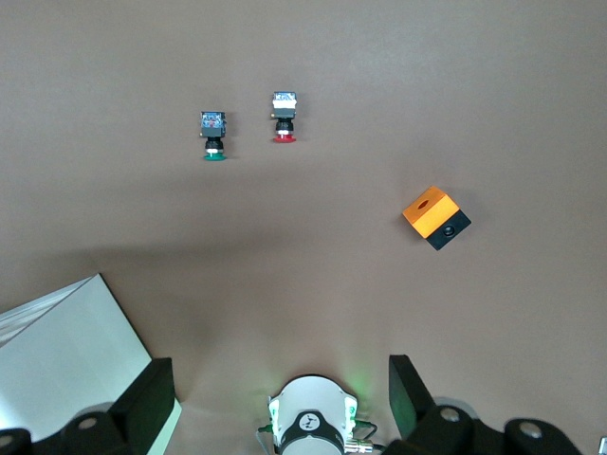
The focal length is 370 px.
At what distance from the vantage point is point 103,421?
4.10 inches

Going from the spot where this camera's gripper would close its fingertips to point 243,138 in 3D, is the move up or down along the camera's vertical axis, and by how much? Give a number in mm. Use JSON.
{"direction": "up", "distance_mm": 214}

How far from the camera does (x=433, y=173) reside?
637 millimetres

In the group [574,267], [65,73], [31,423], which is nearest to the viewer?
[31,423]

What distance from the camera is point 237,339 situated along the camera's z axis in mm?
757

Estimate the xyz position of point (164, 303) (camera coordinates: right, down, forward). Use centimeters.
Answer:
(-28.4, 15.1, 73.5)

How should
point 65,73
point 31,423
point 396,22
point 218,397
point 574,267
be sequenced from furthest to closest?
1. point 218,397
2. point 574,267
3. point 65,73
4. point 396,22
5. point 31,423

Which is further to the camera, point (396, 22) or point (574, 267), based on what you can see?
point (574, 267)

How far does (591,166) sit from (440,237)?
0.981 ft

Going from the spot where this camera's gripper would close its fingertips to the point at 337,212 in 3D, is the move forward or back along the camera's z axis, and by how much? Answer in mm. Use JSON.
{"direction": "forward", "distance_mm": 502}

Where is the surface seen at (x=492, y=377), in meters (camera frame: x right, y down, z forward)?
(0.395, 0.315, 0.769)

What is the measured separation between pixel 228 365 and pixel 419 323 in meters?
0.409

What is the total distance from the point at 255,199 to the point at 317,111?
0.187 m

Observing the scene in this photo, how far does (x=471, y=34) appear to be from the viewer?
566mm

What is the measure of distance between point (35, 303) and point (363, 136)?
27.02 inches

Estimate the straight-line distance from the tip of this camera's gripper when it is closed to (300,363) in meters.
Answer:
0.649

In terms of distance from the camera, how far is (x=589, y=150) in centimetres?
61.4

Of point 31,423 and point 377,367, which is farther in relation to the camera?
point 377,367

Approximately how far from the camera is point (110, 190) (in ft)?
2.181

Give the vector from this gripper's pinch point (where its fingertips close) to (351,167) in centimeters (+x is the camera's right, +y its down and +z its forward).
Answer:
(9.0, -16.7, 47.5)

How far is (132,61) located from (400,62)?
43.5 cm

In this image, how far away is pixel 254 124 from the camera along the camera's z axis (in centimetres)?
62.1

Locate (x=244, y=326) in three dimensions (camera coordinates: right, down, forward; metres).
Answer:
(-0.125, 0.199, 0.747)

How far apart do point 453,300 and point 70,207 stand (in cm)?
74.9

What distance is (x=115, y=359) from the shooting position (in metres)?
0.664

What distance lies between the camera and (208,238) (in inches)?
27.09

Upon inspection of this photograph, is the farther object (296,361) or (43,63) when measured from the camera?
(296,361)
